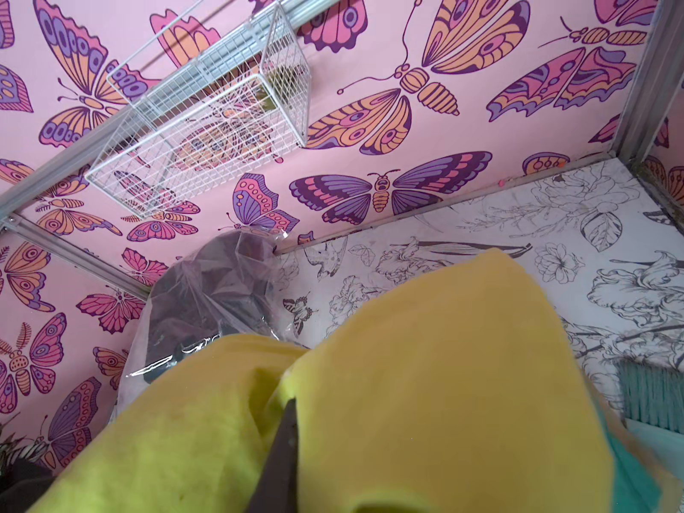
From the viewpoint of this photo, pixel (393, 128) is 50 cm away.
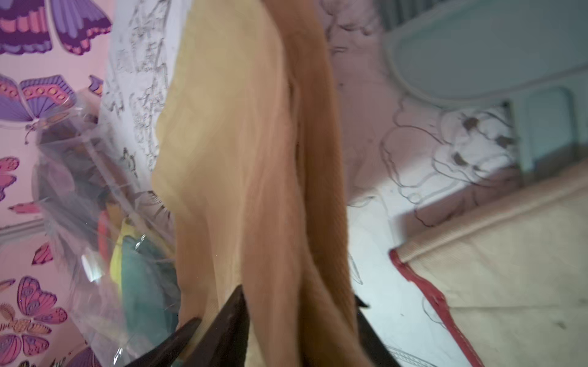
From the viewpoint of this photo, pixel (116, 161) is 45 cm away.
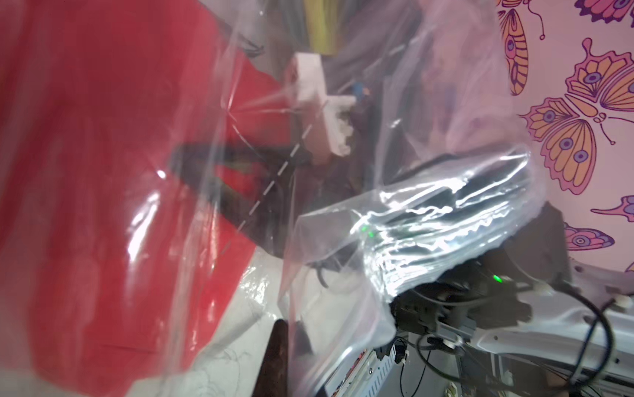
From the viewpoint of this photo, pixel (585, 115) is 55 cm away.
